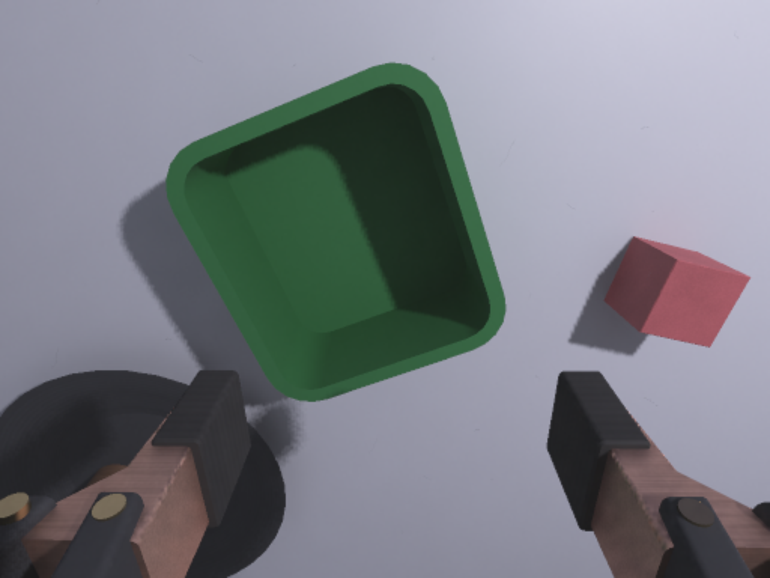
**Sighting down the gripper, is the bin located at <343, 234> within 4.9 centimeters of that line? Answer yes or no.**
Yes

**Sighting down the gripper, is pixel <221, 211> within 5 centimeters of that line? Answer yes or no.**
No

**Sighting down the gripper, is pixel <424, 57> within 4.8 centimeters of that line? Answer yes or no.**
No

**How far to go forward till I'm level with the plate located at <110, 432>?**
11.0 centimeters

**After going 20 centimeters forward, am I still short of the bin located at <343, 234>? Answer yes or no.**
No

